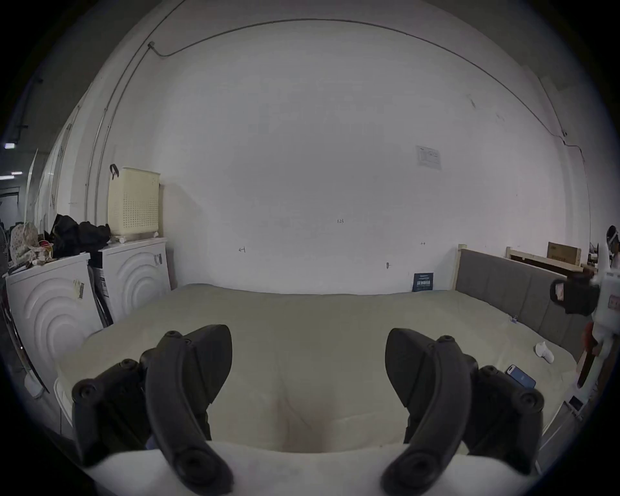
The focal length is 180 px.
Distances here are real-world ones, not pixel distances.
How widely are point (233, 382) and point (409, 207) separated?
131.6cm

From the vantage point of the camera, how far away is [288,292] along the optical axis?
120.2 centimetres

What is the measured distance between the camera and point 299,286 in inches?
46.81

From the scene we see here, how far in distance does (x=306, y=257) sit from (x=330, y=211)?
332 millimetres

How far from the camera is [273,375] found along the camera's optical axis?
0.448 meters

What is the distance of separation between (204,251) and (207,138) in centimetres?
85.2

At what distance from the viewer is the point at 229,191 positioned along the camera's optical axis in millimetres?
1128

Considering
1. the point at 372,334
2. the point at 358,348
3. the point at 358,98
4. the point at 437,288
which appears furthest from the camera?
the point at 437,288

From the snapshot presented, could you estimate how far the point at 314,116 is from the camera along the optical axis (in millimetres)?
1041

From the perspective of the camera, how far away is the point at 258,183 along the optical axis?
111.7 centimetres

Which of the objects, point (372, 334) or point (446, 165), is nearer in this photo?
point (372, 334)

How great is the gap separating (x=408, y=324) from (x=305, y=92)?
157.9 cm

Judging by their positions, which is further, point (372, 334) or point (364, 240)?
point (364, 240)

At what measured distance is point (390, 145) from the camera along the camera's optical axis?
3.467 feet

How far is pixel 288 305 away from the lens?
0.951 meters

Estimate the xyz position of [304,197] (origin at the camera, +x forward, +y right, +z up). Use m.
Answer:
(1.123, -0.038, 0.321)

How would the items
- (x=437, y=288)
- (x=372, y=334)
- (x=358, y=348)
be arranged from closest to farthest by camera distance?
(x=358, y=348) → (x=372, y=334) → (x=437, y=288)

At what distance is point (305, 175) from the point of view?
1.104 m

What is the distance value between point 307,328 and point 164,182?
1525 mm

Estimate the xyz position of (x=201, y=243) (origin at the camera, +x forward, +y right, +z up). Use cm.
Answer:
(117.8, -79.2, 3.5)

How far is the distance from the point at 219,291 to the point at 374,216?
1.110m

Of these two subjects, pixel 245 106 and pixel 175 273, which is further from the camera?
pixel 175 273

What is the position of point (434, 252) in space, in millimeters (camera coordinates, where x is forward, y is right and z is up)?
(1143, 906, -23)
